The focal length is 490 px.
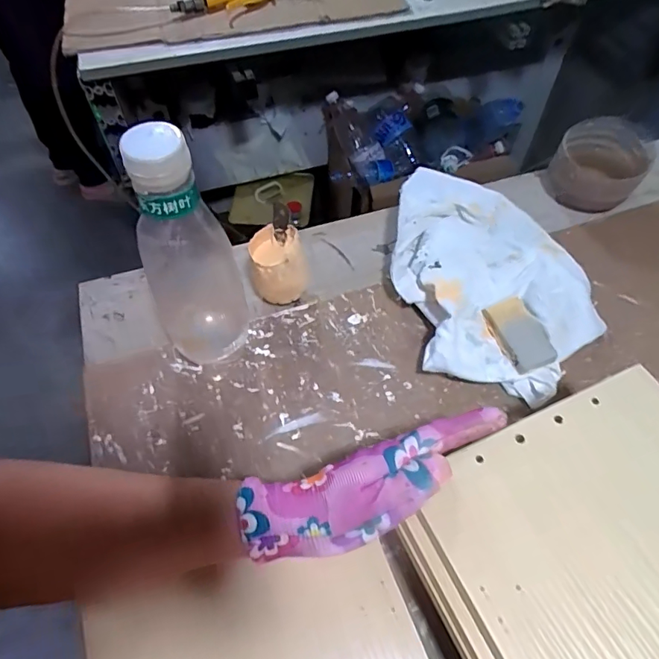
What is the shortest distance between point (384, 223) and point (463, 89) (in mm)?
1171

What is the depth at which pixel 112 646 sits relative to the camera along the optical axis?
0.308 m

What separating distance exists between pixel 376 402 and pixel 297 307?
13.7 centimetres

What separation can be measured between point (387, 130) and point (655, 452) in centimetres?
120.2

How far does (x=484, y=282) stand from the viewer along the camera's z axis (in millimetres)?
497

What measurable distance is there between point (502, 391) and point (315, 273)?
0.247 metres

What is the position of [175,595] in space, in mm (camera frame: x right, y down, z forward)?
(-100, 172, 318)

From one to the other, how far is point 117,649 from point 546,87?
6.172ft

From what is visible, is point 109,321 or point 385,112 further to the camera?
point 385,112

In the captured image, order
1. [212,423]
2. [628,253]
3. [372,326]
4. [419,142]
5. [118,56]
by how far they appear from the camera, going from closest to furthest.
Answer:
[212,423] → [372,326] → [628,253] → [118,56] → [419,142]

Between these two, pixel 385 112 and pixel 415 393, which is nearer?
pixel 415 393

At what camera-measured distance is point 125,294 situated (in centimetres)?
54.6

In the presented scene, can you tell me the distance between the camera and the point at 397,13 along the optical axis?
37.82 inches

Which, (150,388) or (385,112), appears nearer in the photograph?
(150,388)

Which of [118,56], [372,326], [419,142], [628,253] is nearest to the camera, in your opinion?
[372,326]

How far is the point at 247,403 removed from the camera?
0.461 m

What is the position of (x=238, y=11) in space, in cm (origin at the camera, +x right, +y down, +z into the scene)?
(-18.1, -63.1, 97.5)

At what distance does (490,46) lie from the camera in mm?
1447

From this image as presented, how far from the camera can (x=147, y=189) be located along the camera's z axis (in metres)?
0.319

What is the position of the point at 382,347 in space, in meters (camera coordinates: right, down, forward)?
(0.053, 0.018, 0.497)

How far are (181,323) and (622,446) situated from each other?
374 mm

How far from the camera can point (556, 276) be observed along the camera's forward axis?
478 mm

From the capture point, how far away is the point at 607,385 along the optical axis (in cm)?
34.9
